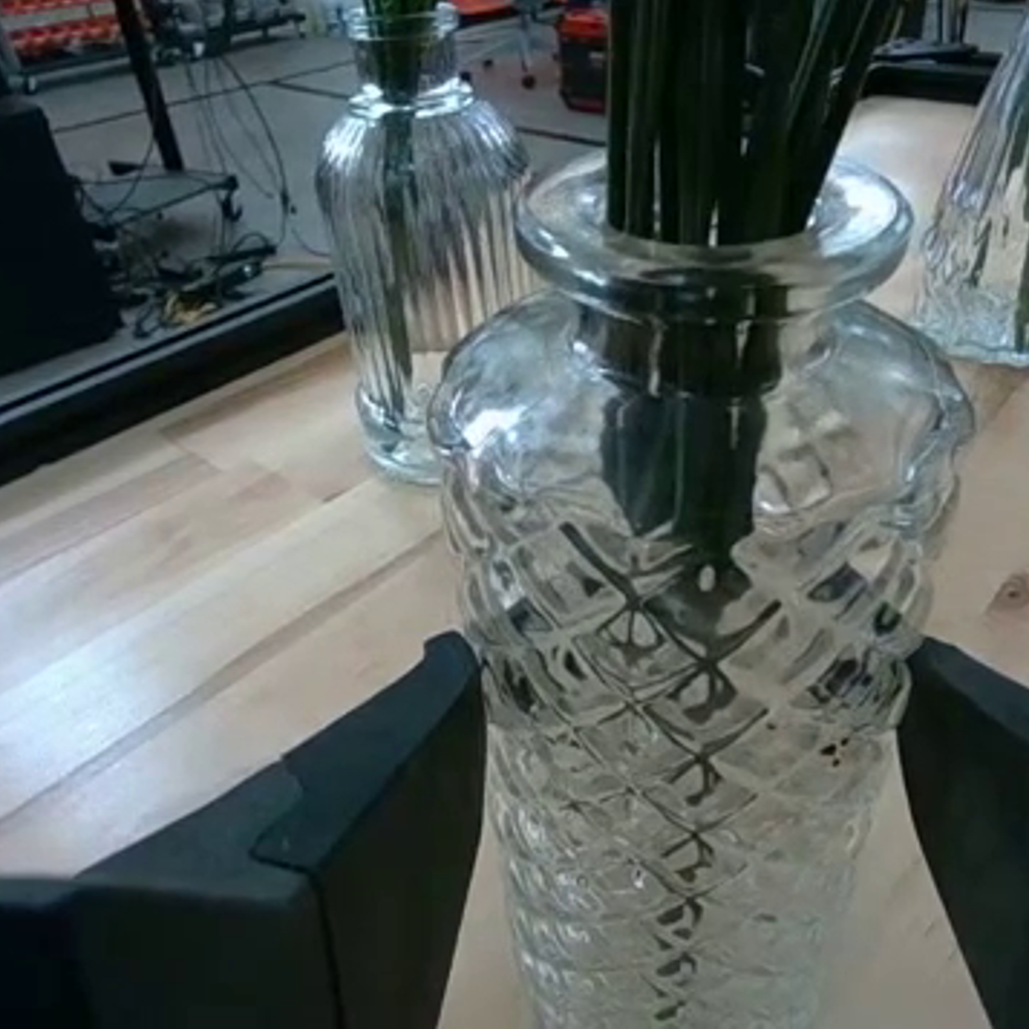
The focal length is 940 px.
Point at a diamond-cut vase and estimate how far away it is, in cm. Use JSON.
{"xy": [687, 626], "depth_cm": 8.7}
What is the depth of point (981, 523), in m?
0.261
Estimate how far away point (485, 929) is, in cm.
17.2
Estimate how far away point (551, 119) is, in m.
3.822
